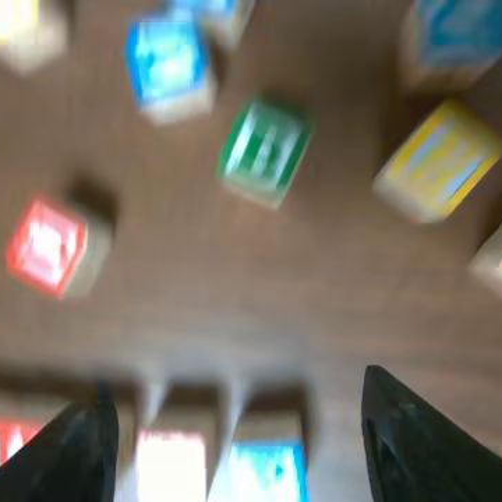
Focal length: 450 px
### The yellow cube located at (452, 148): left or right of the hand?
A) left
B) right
B

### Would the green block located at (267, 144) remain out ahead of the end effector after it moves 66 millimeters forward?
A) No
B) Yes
B

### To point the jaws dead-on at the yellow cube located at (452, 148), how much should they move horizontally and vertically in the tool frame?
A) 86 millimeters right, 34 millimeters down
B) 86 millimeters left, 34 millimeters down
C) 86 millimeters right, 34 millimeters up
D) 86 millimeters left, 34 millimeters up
C

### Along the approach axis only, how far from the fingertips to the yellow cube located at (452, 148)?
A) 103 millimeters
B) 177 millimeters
A

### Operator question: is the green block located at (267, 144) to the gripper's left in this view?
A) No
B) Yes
A

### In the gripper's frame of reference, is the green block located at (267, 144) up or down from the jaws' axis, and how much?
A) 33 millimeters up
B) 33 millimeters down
A

